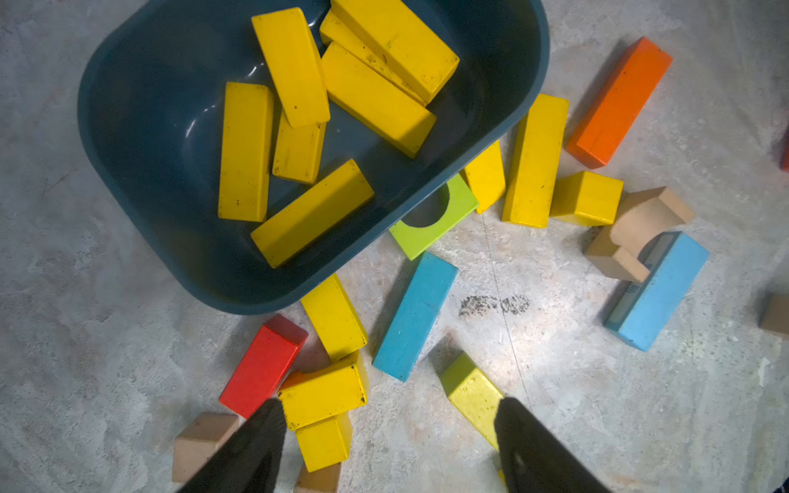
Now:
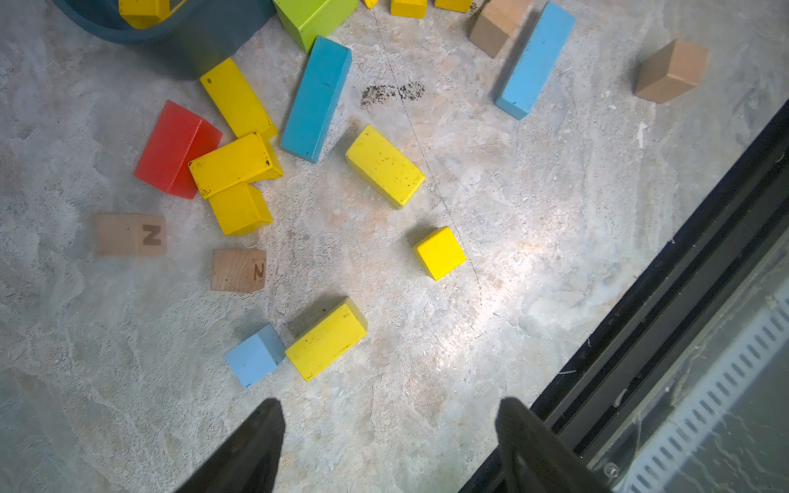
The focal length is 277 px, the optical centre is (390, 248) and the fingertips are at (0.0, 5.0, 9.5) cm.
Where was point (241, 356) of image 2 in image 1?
out of view
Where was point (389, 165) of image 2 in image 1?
[493, 414]
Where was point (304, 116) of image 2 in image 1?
[401, 336]
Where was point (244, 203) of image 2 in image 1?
[333, 441]
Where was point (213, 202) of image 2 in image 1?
[300, 436]
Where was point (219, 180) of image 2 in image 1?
[309, 414]
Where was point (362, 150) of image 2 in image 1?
[466, 396]
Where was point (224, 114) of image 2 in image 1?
[317, 328]
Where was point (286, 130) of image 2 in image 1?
[380, 350]
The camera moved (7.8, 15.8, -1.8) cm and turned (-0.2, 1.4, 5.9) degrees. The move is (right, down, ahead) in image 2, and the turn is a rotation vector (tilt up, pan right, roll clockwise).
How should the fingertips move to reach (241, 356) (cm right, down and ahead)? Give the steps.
In image 1: out of view, so can't triangulate
Estimated depth ≈ 20.8 cm
Right of the camera ≈ -11.2 cm
Down from the camera ≈ 7.6 cm
From the fingertips = (right, down, depth) - fingertips = (-11.2, 7.6, 20.8) - (0.0, 5.0, 9.5) = (-11.2, 2.6, 11.3) cm
Would closing now pinch that exact spot? no
